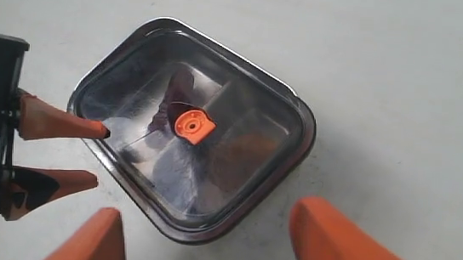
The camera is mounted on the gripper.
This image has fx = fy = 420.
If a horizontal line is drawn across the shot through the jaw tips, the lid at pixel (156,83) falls above it.
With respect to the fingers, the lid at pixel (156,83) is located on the left.
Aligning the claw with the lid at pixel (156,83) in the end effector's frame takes 2.4in to the left and 2.3in down.
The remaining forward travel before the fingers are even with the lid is 15.1in.
